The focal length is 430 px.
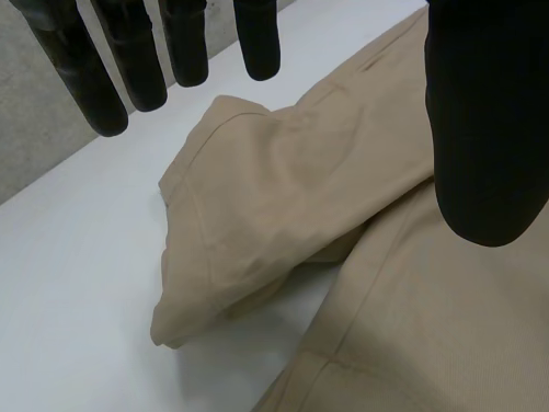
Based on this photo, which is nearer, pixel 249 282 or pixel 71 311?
pixel 249 282

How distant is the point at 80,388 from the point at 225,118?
0.244 meters

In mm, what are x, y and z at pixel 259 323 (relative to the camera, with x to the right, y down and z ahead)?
(-10, 75, 274)

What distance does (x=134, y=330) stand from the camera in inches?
12.40

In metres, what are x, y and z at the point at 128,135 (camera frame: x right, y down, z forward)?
(-0.223, -0.108, 0.647)

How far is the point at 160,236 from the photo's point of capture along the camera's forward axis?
39.4 cm

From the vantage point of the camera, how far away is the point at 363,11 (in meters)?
0.622

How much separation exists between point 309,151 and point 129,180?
263mm

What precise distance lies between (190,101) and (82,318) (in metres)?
0.385

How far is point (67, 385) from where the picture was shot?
0.989ft

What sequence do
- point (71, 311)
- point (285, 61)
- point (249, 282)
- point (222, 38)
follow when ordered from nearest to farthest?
point (249, 282) < point (71, 311) < point (285, 61) < point (222, 38)

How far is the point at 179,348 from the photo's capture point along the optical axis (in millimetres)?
284

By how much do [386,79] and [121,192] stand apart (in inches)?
12.52

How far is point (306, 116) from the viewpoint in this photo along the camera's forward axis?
40.4cm

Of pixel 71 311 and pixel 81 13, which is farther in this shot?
pixel 81 13

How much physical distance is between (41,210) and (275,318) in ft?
1.413

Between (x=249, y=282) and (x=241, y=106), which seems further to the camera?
(x=241, y=106)

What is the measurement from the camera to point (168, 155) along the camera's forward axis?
1.716ft

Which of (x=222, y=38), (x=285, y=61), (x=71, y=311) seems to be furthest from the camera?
(x=222, y=38)

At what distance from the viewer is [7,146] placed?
0.635 m

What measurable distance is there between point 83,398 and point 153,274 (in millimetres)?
105

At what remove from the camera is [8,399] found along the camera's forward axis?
1.031ft

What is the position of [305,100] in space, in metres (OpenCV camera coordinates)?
(0.031, -0.107, 0.435)
